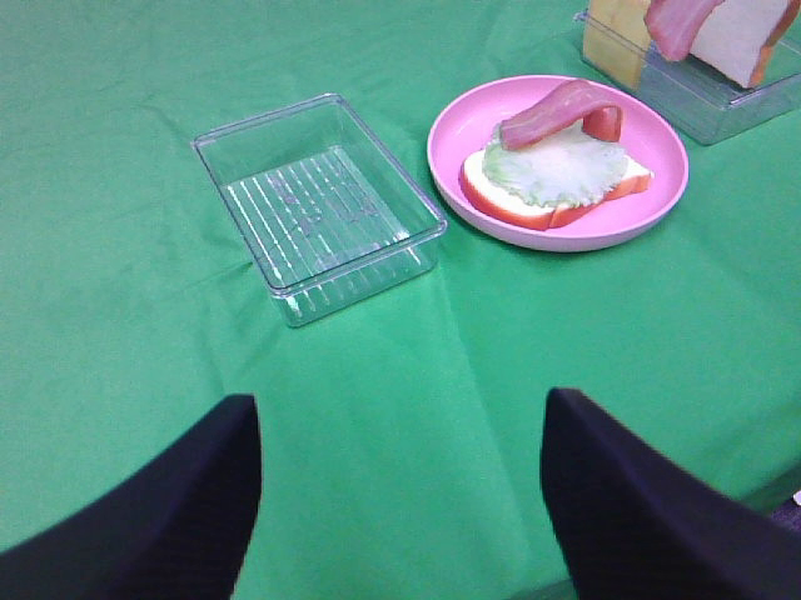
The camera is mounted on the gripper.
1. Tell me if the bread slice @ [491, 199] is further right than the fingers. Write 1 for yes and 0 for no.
1
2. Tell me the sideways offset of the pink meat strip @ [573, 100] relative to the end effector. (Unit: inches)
Right by 5.9 inches.
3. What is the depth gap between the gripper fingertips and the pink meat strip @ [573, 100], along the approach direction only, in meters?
0.421 meters.
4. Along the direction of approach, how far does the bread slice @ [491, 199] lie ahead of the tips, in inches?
14.8 inches.
